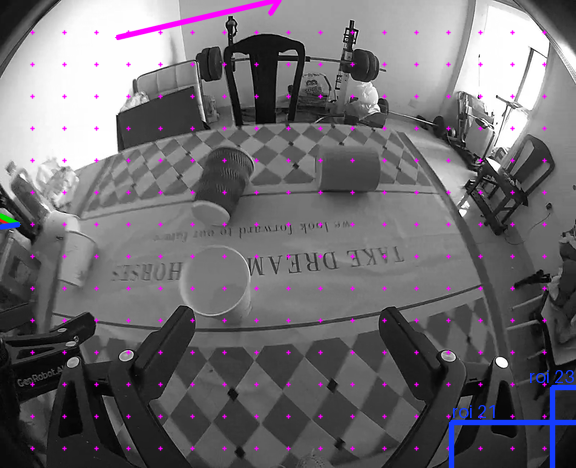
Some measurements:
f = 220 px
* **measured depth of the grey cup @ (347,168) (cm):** 33
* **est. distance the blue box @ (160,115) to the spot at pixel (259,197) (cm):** 94
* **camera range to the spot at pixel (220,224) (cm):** 33
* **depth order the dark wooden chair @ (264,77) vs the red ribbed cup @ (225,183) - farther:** dark wooden chair
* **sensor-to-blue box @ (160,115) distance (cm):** 84
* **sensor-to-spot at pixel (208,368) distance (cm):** 23
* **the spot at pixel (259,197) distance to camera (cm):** 38
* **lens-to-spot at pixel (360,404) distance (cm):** 21
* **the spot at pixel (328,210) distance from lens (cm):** 36
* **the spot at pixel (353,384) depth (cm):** 22
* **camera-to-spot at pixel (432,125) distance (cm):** 205
